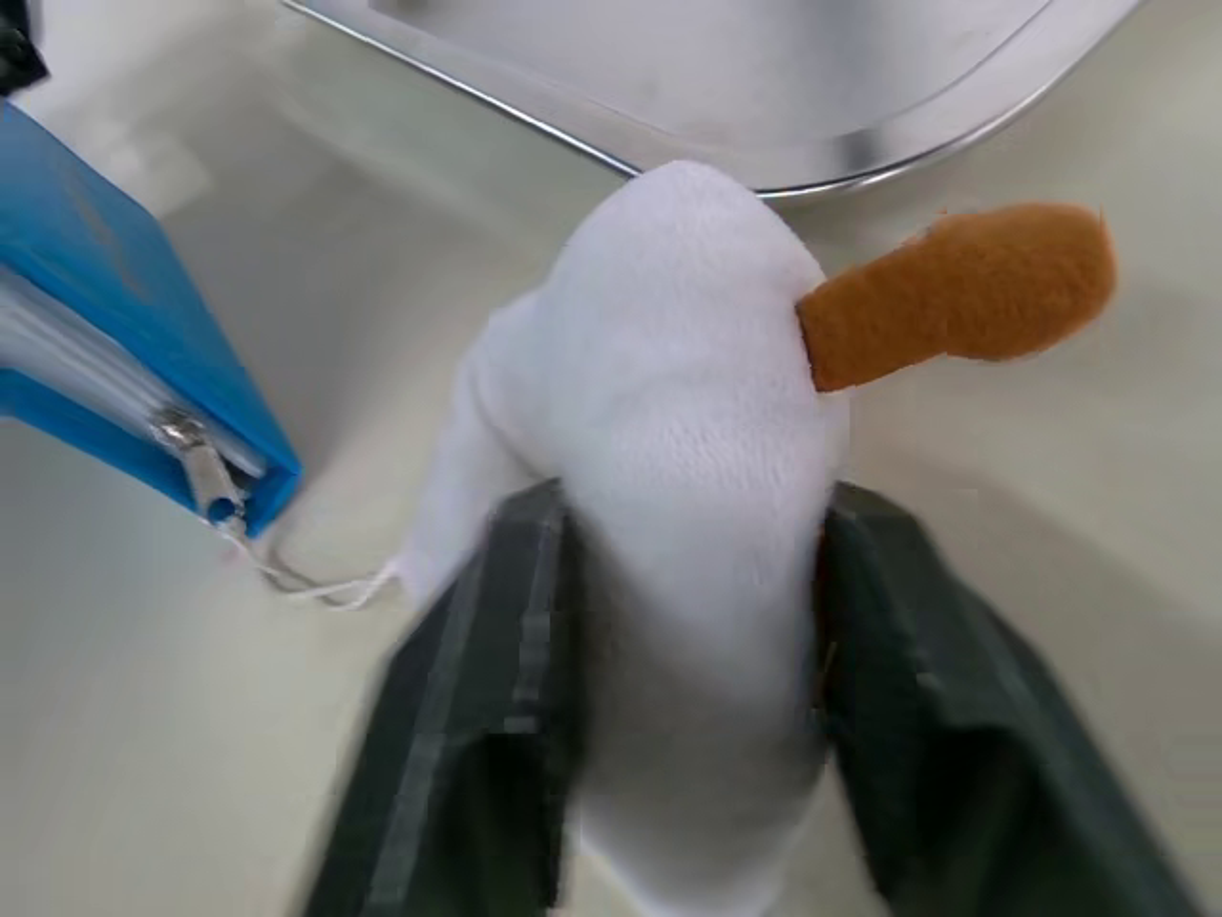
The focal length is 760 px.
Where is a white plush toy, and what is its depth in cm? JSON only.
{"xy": [669, 402], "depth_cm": 7.7}
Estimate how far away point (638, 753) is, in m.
0.08
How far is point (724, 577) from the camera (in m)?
0.07
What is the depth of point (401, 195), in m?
0.21
